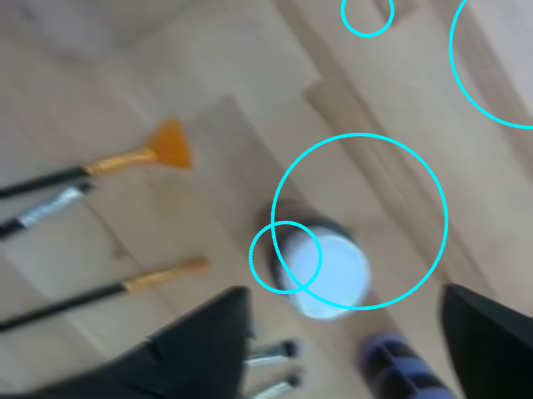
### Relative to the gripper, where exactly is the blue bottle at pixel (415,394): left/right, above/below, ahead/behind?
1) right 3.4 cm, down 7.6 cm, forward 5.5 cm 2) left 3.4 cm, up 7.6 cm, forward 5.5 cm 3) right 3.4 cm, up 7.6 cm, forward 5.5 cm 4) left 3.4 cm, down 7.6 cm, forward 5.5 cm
1

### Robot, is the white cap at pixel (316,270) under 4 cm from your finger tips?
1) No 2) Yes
2

